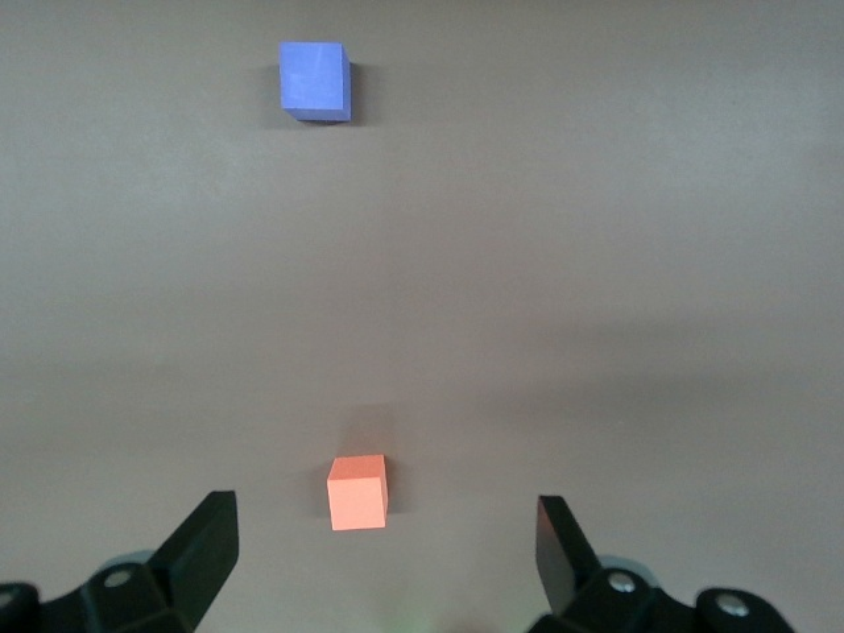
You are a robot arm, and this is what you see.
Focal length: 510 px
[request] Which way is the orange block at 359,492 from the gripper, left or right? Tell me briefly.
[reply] Left!
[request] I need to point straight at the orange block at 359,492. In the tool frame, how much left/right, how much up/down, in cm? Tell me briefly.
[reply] It's 6.0 centimetres left and 18.4 centimetres down.
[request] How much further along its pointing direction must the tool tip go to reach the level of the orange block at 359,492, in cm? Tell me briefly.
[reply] Estimated 39.6 centimetres.
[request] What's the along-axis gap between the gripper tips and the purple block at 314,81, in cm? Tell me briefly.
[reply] The purple block at 314,81 is 35.3 centimetres ahead.
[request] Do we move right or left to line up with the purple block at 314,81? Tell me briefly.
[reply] Pretty sure it's left.
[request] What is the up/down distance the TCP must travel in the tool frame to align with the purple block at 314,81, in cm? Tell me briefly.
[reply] Should be 24.8 centimetres up.
